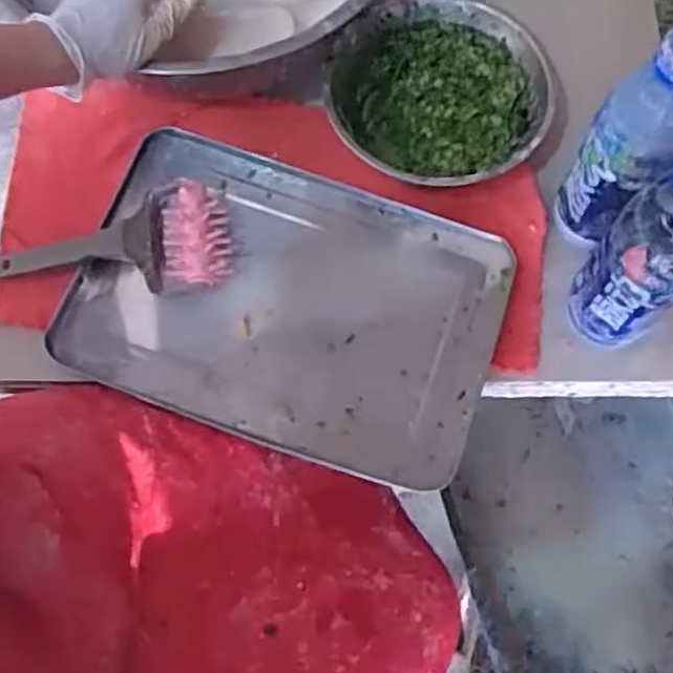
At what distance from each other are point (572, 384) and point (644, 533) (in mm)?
316

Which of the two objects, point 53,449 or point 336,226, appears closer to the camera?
point 53,449

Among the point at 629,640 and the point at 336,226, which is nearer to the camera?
the point at 336,226

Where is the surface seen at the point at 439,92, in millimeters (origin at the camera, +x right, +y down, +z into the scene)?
(88, -209, 635)

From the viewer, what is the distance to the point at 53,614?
474 mm

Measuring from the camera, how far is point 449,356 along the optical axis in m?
0.596

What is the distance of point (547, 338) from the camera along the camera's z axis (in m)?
0.610

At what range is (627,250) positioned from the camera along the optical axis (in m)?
0.487

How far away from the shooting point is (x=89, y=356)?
600 millimetres

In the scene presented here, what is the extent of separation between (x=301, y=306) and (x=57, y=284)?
0.209m

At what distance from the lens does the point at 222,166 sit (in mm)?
655

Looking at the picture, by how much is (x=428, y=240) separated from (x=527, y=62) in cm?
18.0

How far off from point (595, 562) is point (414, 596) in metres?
0.330

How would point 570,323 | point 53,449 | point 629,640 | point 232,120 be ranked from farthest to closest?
1. point 629,640
2. point 232,120
3. point 570,323
4. point 53,449

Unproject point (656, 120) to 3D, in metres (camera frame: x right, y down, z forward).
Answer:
(0.208, -0.141, 0.484)

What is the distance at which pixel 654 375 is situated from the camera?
1.990 ft

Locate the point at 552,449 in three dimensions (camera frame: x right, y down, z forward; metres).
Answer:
(0.251, 0.131, 0.864)

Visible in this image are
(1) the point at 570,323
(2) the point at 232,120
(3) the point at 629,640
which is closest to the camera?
(1) the point at 570,323

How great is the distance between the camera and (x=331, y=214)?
648 mm

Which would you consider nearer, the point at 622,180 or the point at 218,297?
the point at 622,180

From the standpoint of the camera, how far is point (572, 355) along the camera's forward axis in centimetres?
61.0

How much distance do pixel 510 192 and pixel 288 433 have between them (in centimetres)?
29.5

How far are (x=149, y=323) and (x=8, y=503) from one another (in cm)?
18.3
